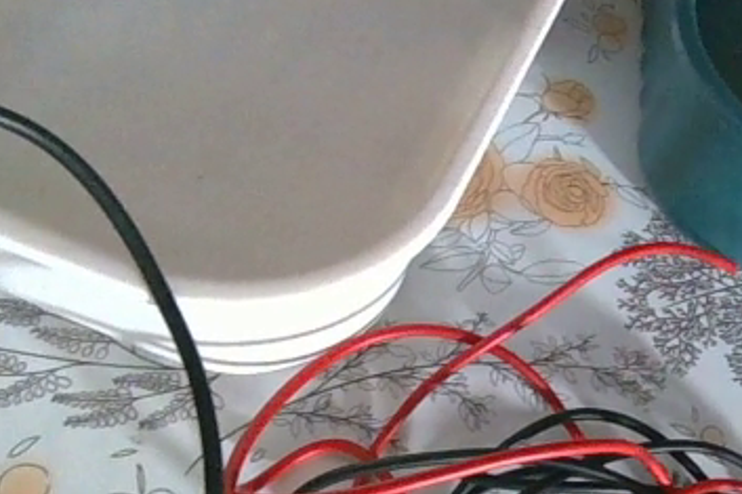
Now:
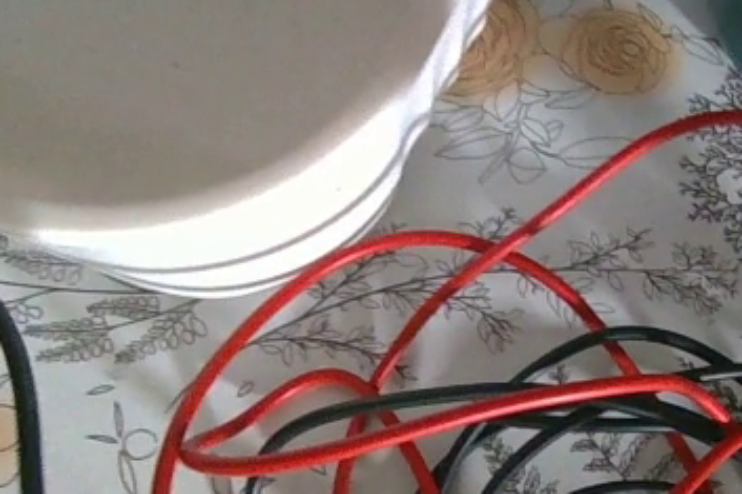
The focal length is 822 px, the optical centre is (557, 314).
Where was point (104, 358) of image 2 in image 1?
[128, 425]
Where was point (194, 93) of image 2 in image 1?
[216, 202]
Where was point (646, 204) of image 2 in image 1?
[592, 315]
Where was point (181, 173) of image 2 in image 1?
[205, 268]
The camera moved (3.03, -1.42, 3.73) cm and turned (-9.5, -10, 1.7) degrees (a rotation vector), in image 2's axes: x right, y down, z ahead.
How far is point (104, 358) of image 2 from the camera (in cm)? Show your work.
Same point in image 1: (128, 425)
Lens distortion: small
With the camera's turn undone = (128, 425) rotated by (9.5, 10, -1.7) degrees = (301, 294)
Parallax in x = 301 - 104 = 197 px
Pixels from centre = 301 - 557 = -256 px
Depth = (focal length * move right - pixels from centre * move ahead) / parallax = (822 * 3.03 - (-256) * 3.73) / 197 = (2490.66 - (-954.88)) / 197 = 3445.54 / 197 = 17.5 cm
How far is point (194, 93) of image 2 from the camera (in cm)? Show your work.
Same point in image 1: (216, 202)
Lens distortion: small
With the camera's turn undone = (216, 202) rotated by (9.5, 10, -1.7) degrees = (361, 77)
Parallax in x = 361 - 194 = 167 px
Pixels from centre = 361 - 557 = -196 px
Depth = (focal length * move right - pixels from centre * move ahead) / parallax = (822 * 3.03 - (-196) * 3.73) / 167 = (2490.66 - (-731.08)) / 167 = 3221.74 / 167 = 19.3 cm
